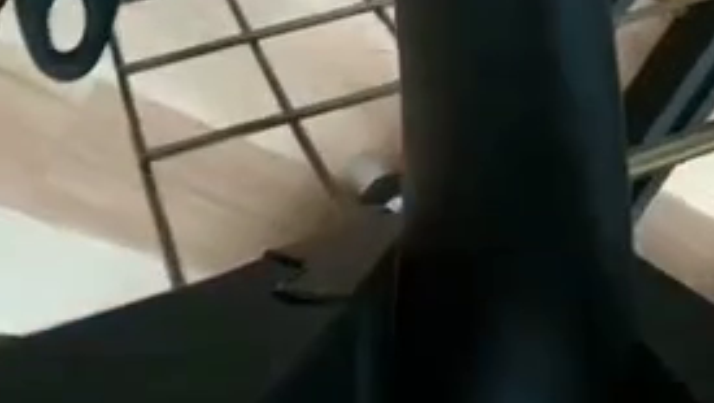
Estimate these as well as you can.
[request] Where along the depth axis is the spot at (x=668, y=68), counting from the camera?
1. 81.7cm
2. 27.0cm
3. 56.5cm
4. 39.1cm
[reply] 2
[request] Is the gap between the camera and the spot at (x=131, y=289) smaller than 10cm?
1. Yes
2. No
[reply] 2
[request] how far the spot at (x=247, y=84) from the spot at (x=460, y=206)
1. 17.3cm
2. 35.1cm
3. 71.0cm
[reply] 1
